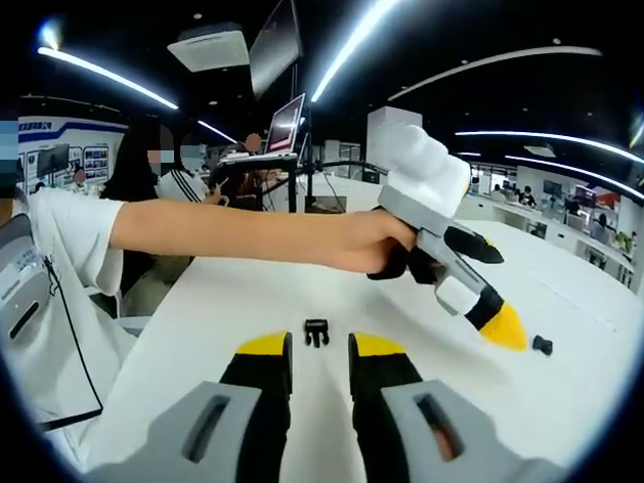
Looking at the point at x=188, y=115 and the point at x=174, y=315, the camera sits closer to the point at x=174, y=315.
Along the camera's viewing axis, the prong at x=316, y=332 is 17 cm out.
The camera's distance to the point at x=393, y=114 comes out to 423 cm.
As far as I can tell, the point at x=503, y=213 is 205 cm from the camera.
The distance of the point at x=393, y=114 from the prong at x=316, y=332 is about 537 cm.
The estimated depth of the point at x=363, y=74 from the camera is 297 cm.
